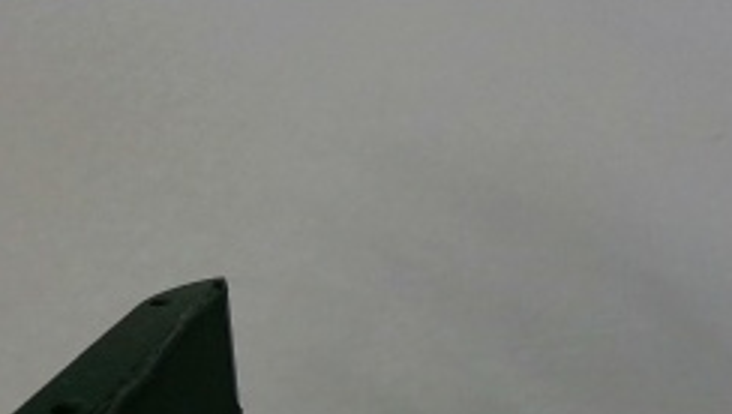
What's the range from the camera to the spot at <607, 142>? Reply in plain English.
From where the picture was taken, the spot at <607, 142> is about 188 millimeters away.

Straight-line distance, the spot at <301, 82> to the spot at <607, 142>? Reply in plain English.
A straight line from the spot at <301, 82> to the spot at <607, 142> would be 94 millimeters long.

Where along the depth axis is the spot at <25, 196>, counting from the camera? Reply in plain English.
The spot at <25, 196> lies at roughly 179 millimeters from the camera.

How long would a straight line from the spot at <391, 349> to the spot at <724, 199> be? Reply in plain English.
The straight-line distance between the spot at <391, 349> and the spot at <724, 199> is 103 millimeters.

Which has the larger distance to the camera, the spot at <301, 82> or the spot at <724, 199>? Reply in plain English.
Checking the spot at <301, 82> against the spot at <724, 199>, the farther from the camera turns out to be the spot at <301, 82>.

